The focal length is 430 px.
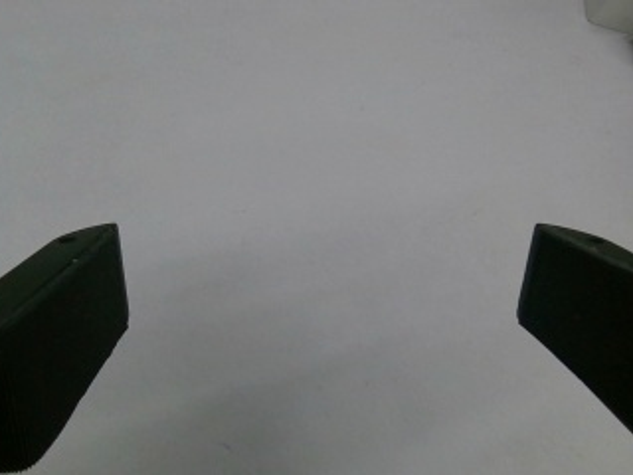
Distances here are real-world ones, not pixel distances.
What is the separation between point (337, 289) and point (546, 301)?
88mm

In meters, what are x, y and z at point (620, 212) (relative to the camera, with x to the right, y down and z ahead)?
(0.151, -0.012, 0.221)

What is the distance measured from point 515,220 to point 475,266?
0.119 ft

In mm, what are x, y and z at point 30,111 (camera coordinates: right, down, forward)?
(-133, -58, 191)

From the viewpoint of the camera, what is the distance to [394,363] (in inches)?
6.32

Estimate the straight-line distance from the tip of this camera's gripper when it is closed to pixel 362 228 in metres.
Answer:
0.078

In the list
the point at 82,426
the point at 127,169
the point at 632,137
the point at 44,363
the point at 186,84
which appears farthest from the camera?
the point at 632,137

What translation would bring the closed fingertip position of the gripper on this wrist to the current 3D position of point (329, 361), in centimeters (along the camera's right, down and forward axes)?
(0.1, 3.7, 4.3)

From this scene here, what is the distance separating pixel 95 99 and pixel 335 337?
0.159m

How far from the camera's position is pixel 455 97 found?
24.7 centimetres

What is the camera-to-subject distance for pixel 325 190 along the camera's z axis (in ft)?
0.645

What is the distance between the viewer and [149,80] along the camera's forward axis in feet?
0.704

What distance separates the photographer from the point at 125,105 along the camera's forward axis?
0.666 ft

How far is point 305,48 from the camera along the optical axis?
0.248 m

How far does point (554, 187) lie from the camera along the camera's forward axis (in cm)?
22.3

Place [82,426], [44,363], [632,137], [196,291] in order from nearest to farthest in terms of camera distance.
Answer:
[44,363] < [82,426] < [196,291] < [632,137]

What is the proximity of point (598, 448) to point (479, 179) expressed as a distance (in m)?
0.122

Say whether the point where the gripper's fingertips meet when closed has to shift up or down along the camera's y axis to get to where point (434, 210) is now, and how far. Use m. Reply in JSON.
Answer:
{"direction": "up", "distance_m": 0.020}

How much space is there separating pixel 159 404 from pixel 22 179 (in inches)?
4.42

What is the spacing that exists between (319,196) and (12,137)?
13.9 centimetres

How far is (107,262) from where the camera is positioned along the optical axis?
82 mm

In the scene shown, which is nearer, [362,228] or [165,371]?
[165,371]

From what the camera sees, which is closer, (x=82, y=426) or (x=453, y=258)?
(x=82, y=426)

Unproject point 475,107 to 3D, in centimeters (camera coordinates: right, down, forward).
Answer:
(8.9, -7.3, 24.5)

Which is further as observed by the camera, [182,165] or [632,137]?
[632,137]

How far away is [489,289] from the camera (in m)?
0.184

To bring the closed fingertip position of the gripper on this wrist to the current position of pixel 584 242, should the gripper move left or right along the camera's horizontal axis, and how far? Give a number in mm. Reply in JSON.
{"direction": "right", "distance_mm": 48}
